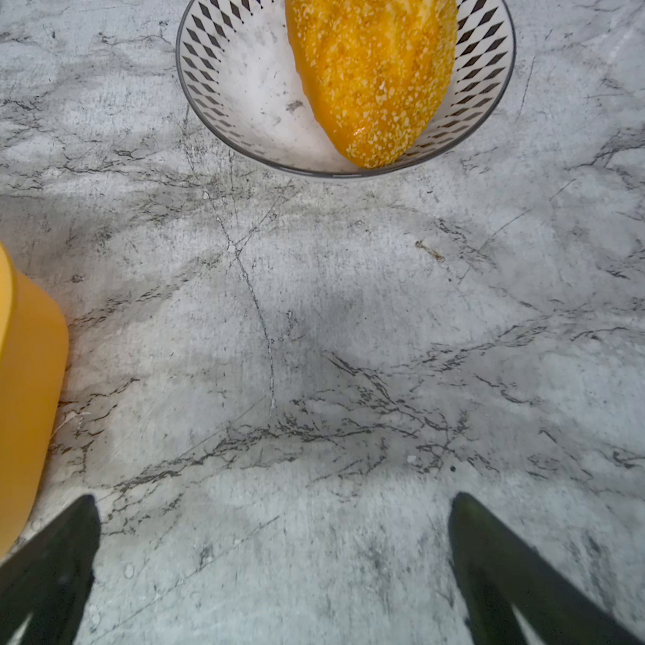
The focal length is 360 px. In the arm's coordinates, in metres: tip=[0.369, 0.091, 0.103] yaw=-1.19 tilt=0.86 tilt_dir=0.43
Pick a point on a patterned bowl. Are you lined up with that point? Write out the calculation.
Patterned bowl: pixel (236, 61)
Going straight down, the gripper lands at: (288, 500)
Offset right in the image ~ -0.036 m
Offset up in the image ~ 0.272 m
Image right, in the arm's axes = (cos(yaw), sin(yaw)) = (cos(-1.19), sin(-1.19)) = (0.372, -0.928)
Image up, in the arm's axes = (-sin(yaw), cos(yaw)) = (0.928, 0.372)
Move = offset right * image right + offset up * image up = -0.036 * (0.372, -0.928) + 0.272 * (0.928, 0.372) = (0.239, 0.135) m
Goal = tip + move = (0.369, 0.091) + (0.239, 0.135) = (0.608, 0.226) m
Distance to move = sqrt(0.239**2 + 0.135**2) = 0.274 m
Lined up (within 0.02 m)? 0.274 >= 0.02, so no
